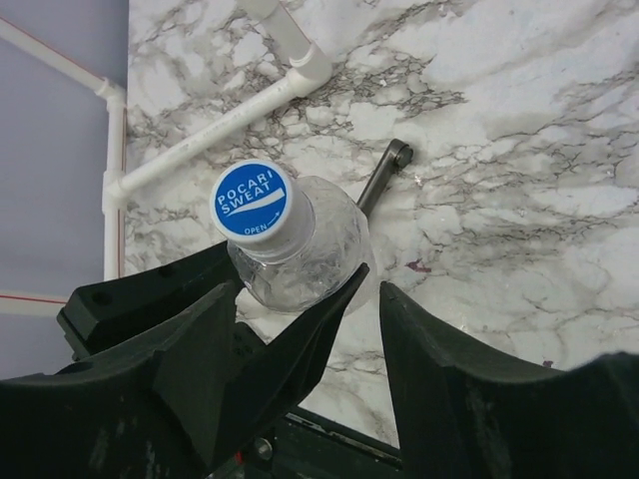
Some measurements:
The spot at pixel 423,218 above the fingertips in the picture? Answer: Yes.
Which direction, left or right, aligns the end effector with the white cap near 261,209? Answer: Easy: left.
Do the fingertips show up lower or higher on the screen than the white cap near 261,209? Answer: In the 2D image, the fingertips appear lower than the white cap near 261,209.
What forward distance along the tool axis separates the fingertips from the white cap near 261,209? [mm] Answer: That'd be 8 millimeters.
